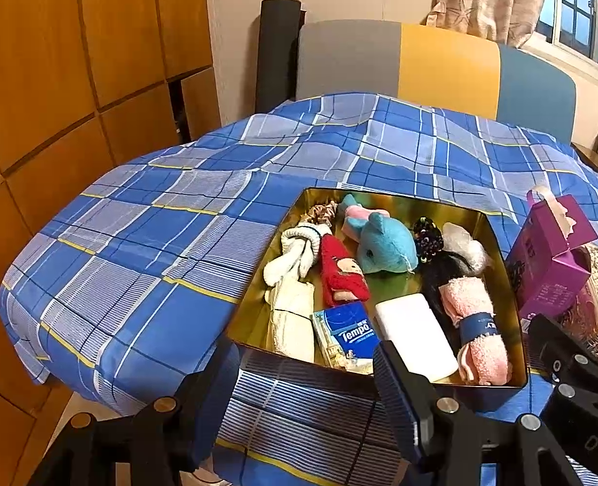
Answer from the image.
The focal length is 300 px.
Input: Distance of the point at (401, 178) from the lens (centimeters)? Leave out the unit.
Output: 54.9
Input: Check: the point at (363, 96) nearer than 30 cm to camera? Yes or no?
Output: no
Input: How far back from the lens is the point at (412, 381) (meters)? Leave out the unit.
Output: 0.086
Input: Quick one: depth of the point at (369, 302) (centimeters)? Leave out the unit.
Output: 32.8
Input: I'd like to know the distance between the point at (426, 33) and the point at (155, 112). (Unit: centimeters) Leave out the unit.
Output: 104.4
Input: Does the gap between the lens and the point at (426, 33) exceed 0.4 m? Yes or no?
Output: yes
